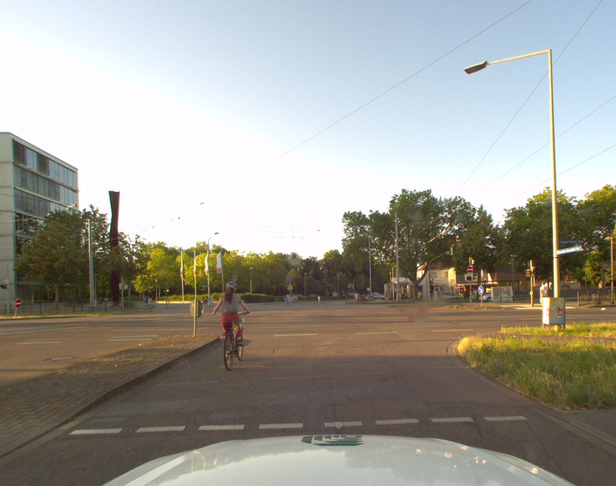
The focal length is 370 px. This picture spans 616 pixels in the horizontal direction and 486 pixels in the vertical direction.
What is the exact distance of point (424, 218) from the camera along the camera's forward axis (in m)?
54.2

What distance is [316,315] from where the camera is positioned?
21.7m

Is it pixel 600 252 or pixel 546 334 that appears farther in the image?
pixel 600 252

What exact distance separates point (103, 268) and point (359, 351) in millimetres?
50164

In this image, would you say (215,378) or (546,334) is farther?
(546,334)

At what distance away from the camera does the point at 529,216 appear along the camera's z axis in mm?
54825

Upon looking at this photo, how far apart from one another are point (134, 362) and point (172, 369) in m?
0.90

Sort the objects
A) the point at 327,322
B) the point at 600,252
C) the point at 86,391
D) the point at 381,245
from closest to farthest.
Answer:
1. the point at 86,391
2. the point at 327,322
3. the point at 381,245
4. the point at 600,252

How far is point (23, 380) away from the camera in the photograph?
6180mm

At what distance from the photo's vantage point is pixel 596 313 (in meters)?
18.4

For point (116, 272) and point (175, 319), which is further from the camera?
point (116, 272)

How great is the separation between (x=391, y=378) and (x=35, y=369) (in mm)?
7679

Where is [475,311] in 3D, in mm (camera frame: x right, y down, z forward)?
(10009, 4036, 21215)

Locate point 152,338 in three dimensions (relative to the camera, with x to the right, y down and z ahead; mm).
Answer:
(-5497, 3384, 13264)

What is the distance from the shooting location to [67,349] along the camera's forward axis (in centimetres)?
1108

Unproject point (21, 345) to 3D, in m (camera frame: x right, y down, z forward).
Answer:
(-9.28, 3.32, 12.26)

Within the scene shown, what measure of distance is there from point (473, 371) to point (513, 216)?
6197cm

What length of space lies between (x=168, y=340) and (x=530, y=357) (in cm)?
963

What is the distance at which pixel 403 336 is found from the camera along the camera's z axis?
12303 millimetres

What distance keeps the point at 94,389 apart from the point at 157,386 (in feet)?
2.90

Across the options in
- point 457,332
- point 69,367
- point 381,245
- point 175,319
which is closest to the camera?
point 69,367

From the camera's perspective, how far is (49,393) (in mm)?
5330

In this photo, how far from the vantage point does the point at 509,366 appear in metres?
6.52
